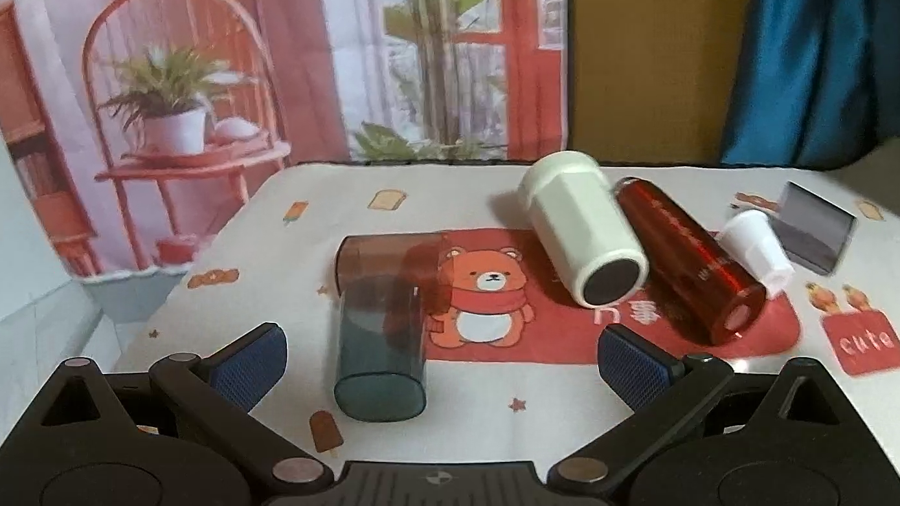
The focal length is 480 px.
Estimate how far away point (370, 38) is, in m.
0.747
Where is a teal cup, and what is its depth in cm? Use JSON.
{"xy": [381, 357], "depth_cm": 30.7}
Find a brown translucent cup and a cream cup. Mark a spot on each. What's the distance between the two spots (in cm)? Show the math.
Brown translucent cup: pixel (394, 266), depth ≈ 38.4 cm
Cream cup: pixel (581, 231), depth ≈ 38.9 cm
Offset across the image ≈ 15.6 cm
Depth offset = 38.9 - 38.4 = 0.5 cm
Distance = √(offset across the image² + depth offset²) = √(15.6² + 0.5²) = 15.6 cm
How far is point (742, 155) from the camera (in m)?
0.588
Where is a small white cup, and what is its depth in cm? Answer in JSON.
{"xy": [757, 245], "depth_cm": 36.9}
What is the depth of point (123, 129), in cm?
79.8
